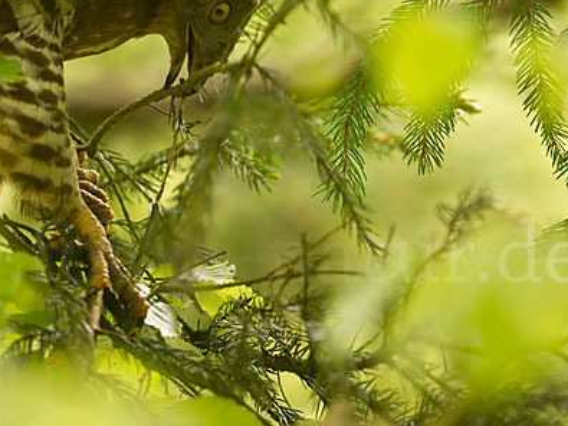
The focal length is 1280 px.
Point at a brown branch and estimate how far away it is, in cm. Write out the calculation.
Location: (153, 100)
Opposite edges: (78, 148), (240, 62)
Size in pixels = sqrt((240 - 78)**2 + (148 - 62)**2) = 183 px
Actual size ~ 9.9 cm
Depth = focal length * actual size / size in pixels = 1280 * 9.9 / 183 = 69.2 cm
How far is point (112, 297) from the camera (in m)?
0.741
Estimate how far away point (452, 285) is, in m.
0.641
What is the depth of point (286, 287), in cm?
68.0
